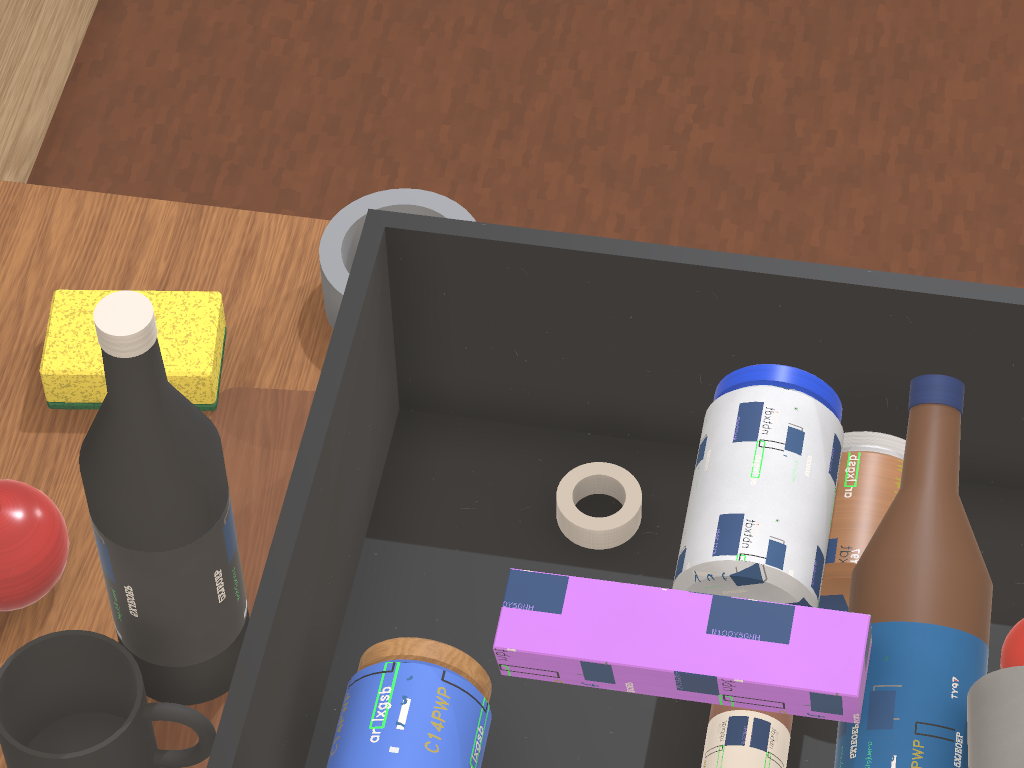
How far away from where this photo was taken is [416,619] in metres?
1.654

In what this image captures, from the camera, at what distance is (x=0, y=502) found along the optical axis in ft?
5.342

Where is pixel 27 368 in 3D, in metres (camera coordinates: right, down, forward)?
(-0.305, -0.010, 1.784)

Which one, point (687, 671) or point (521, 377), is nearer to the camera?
point (687, 671)

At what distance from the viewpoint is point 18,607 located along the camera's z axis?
164.3 cm

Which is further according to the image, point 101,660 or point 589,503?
point 589,503

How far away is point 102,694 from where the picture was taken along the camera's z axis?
62.99 inches

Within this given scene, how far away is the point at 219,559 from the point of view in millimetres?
1540

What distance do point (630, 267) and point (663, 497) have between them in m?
0.166

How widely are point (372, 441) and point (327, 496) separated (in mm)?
123

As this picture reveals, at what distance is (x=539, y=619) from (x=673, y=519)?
23.4cm

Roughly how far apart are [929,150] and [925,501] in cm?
157.7

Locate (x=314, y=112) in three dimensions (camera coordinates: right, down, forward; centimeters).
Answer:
(-21.7, -29.8, 310.8)

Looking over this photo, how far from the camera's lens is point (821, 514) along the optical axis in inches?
60.66

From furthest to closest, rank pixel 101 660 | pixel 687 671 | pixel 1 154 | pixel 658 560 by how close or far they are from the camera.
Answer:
pixel 1 154
pixel 658 560
pixel 101 660
pixel 687 671

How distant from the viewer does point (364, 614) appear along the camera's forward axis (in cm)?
165.7

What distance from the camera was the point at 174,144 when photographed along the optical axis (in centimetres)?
308.1
